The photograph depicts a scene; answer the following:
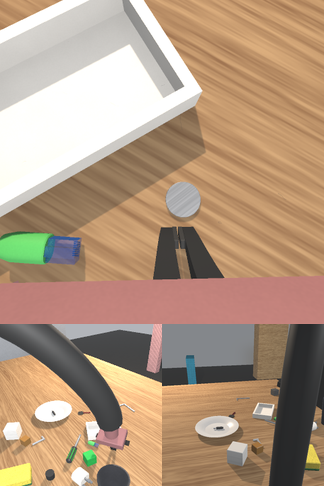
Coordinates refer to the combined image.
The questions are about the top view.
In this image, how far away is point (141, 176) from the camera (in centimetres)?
12.5

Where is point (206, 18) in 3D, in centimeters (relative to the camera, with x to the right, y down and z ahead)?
(2.9, -9.3, 13.8)

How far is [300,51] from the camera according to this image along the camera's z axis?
0.138 m

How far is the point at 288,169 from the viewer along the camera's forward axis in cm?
12.8

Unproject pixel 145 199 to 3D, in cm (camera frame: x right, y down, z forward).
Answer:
(-0.9, 2.1, 12.3)

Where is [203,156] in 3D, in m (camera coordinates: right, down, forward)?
(0.025, -0.003, 0.127)

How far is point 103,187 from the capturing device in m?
0.123

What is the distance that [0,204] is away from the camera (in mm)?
101

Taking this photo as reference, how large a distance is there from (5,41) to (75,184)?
8.3cm

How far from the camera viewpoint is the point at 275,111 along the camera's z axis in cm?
13.3

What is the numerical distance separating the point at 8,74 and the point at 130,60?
0.073 metres

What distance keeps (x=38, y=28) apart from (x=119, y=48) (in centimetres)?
4.4

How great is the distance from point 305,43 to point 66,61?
0.497 feet

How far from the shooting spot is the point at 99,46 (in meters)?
0.130

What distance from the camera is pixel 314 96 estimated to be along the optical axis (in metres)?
0.135

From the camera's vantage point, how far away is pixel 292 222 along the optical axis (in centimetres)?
12.5
